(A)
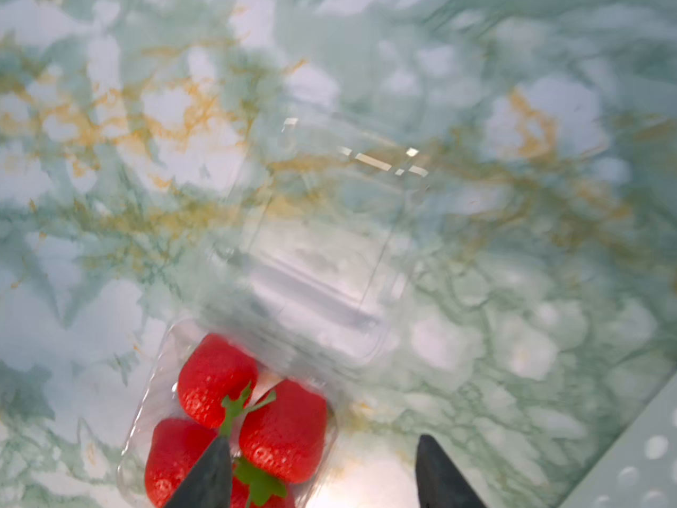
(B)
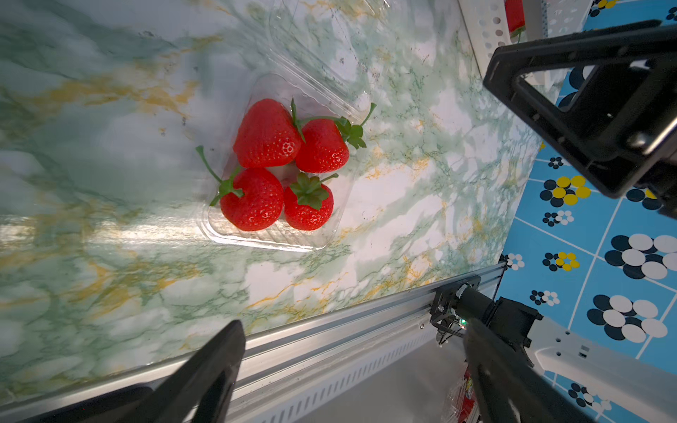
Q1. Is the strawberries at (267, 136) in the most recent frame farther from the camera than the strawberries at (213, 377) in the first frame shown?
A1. no

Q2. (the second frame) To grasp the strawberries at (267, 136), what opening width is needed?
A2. 4.2 cm

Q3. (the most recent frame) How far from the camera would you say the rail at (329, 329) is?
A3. 28.1 cm

